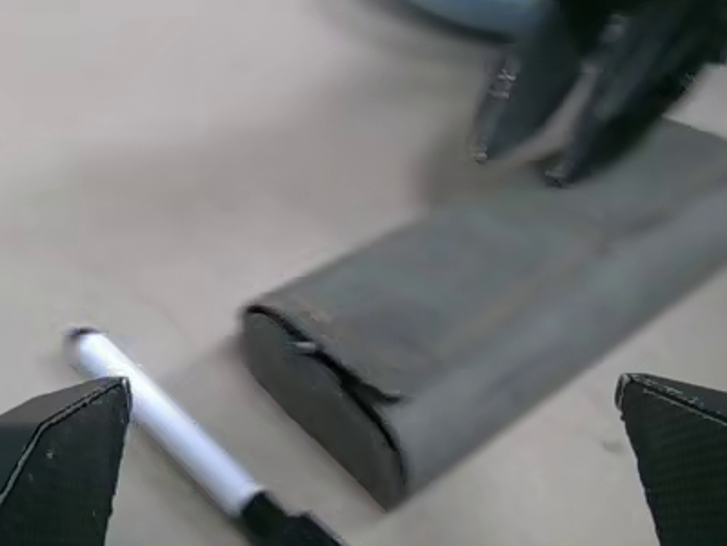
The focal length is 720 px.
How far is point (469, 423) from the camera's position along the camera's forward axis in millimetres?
156

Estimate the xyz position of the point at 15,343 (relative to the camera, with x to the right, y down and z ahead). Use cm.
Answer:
(-9.5, 1.9, 18.8)

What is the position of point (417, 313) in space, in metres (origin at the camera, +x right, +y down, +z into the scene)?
(0.012, 0.010, 0.164)

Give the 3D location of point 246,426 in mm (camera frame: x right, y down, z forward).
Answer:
(-29, 38, 173)

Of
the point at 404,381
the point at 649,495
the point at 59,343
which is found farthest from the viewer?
the point at 59,343

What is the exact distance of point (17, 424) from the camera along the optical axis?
0.240 feet

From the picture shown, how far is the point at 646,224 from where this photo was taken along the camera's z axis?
0.655ft

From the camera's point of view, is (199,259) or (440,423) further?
(199,259)

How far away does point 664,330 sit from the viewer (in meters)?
0.210

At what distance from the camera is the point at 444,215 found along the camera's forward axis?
0.643 ft

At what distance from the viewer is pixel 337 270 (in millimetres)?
176

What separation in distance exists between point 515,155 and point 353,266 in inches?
4.57

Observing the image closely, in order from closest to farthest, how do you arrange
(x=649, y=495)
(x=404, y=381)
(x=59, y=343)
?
1. (x=649, y=495)
2. (x=404, y=381)
3. (x=59, y=343)

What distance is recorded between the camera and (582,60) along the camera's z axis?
0.776 feet

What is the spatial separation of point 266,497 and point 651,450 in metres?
0.080

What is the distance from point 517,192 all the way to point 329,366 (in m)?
0.085

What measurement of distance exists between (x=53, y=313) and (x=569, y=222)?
0.474 feet

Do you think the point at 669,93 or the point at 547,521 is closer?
the point at 547,521

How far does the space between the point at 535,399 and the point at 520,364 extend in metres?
0.014

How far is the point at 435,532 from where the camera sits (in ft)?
0.505

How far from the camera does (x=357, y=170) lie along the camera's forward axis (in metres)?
0.263

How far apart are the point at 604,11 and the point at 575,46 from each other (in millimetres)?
15

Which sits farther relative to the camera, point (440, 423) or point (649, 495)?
point (440, 423)
